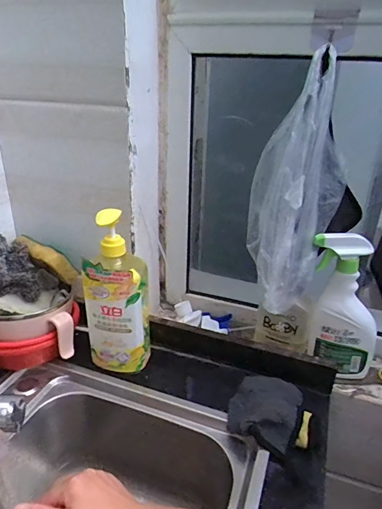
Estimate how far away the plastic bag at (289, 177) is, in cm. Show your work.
Edge pixels: (329, 44), (272, 313)
Real size ≈ 39.2 cm
Apparent size = √((329 − 272)² + (313 − 44)²) = 275 px
Focal length ≈ 380 px
Depth = focal length × real size / apparent size = 380 × 39.2 / 275 = 54.2 cm
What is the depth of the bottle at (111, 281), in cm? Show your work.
Edge pixels: (112, 208), (118, 373)
Real size ≈ 25.4 cm
Apparent size = √((118 − 112)² + (373 − 208)²) = 165 px
Depth = focal length × real size / apparent size = 380 × 25.4 / 165 = 58.5 cm
